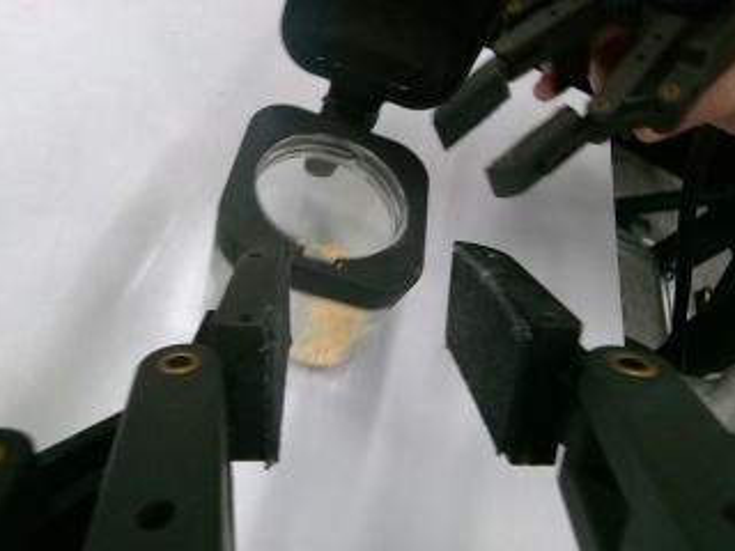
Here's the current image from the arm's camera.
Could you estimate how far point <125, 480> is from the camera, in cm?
5.0 cm.
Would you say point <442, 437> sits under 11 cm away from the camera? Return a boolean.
False
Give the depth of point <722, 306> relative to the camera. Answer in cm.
48.5 cm.
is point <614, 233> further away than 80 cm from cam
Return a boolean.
False
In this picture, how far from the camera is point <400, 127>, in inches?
13.3 in.
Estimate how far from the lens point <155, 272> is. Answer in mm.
227 mm.
